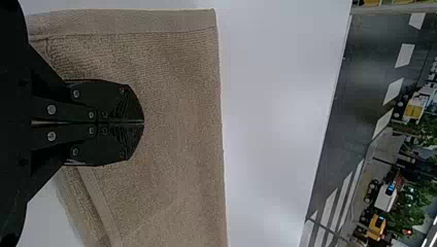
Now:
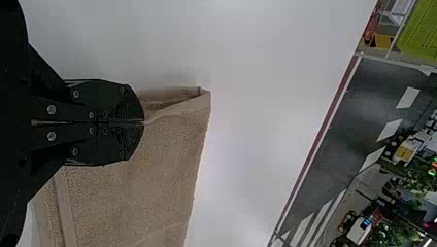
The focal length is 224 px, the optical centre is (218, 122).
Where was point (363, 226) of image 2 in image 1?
[388, 193]
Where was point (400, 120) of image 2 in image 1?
[401, 80]
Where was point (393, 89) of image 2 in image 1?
[388, 48]
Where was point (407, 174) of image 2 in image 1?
[421, 131]
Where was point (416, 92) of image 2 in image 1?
[412, 47]
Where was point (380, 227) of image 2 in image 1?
[406, 191]
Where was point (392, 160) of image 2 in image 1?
[402, 120]
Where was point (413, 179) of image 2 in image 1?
[428, 135]
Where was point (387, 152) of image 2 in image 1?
[395, 114]
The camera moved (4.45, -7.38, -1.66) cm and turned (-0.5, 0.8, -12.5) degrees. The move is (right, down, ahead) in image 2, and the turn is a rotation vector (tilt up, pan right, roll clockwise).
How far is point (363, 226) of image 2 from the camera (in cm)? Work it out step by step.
In image 1: (388, 193)
Lens distortion: small
With the camera's turn undone = (388, 193) rotated by (0.5, -0.8, 12.5) degrees = (364, 224)
Shift in y = 224 - 226 = -2 px, too small to triangulate
Estimated depth ~ 714.4 cm
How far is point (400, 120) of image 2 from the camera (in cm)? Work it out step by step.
In image 1: (401, 80)
Lens distortion: small
With the camera's turn undone = (401, 80) rotated by (0.5, -0.8, 12.5) degrees = (401, 118)
Shift in y = 118 - 120 = -2 px, too small to triangulate
Estimated depth ~ 666.9 cm
